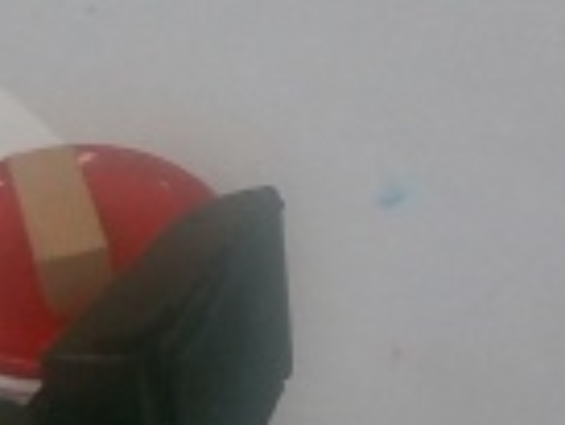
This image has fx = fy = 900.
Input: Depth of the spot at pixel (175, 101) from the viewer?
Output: 30.7 cm
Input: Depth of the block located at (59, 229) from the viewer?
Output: 21.5 cm
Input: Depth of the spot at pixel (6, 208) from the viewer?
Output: 25.3 cm
